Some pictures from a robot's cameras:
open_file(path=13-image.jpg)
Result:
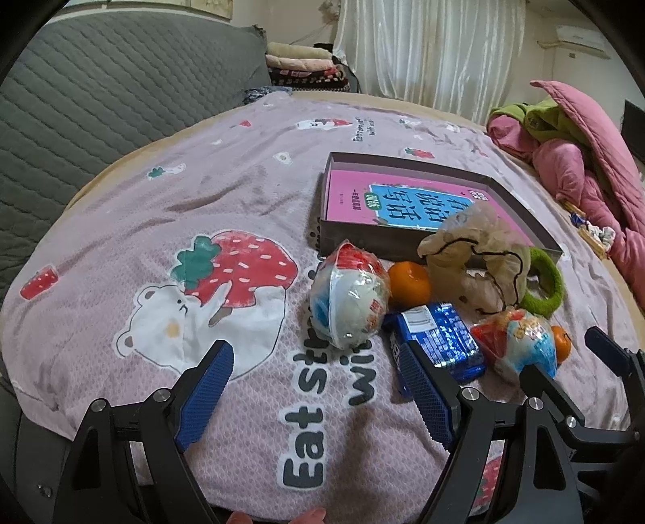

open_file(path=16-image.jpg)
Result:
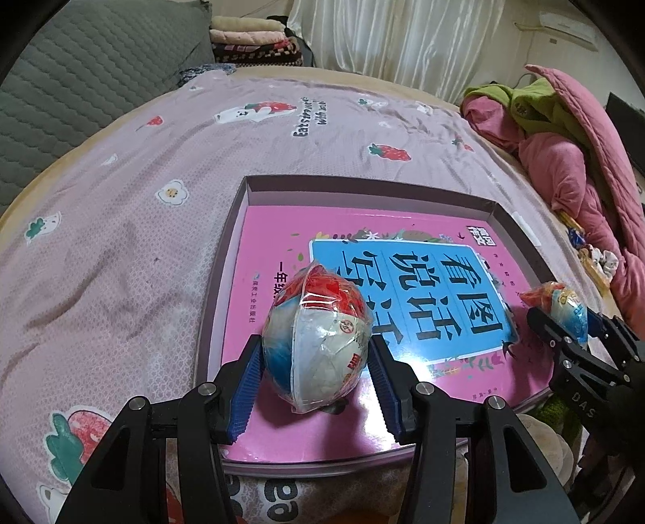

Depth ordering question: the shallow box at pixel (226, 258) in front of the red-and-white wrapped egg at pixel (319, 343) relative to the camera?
No.
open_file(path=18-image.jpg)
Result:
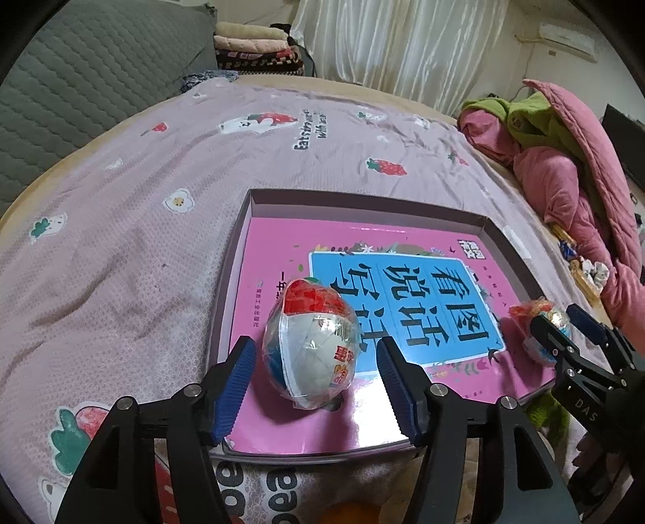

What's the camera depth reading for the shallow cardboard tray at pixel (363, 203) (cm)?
25.3
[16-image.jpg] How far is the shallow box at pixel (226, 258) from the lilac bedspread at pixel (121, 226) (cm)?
12.3
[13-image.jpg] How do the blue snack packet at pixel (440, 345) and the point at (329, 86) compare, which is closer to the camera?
blue snack packet at pixel (440, 345)
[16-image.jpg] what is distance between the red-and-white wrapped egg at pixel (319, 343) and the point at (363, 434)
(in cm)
6.5
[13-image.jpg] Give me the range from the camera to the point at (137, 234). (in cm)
22.2
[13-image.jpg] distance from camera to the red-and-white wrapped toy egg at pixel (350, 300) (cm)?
14.3
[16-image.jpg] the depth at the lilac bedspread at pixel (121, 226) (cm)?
17.2
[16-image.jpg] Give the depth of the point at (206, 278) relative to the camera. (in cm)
16.7
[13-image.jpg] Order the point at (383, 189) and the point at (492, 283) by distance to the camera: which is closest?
point at (492, 283)
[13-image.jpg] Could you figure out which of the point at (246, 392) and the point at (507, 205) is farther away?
point at (507, 205)
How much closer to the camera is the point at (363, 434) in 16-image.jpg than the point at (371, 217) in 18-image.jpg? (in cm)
14.8
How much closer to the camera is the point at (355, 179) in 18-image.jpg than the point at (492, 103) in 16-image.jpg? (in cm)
25.5
